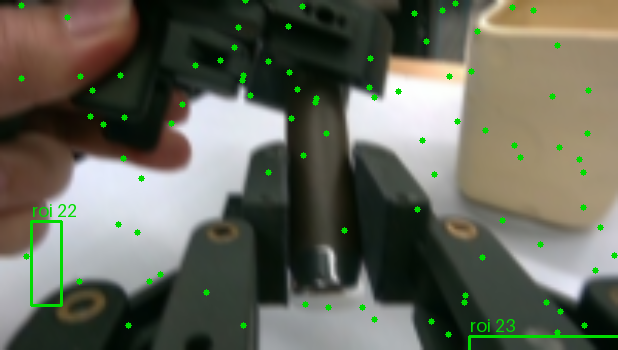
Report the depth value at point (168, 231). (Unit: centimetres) 25.5 cm
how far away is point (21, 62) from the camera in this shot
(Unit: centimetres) 8.2 cm
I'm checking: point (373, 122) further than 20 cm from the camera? yep
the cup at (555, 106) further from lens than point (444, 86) nope
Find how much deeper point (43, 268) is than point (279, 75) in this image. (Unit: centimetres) 9.7 cm
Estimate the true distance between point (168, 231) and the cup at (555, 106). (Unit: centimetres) 23.8 cm
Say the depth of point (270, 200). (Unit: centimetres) 7.0 cm
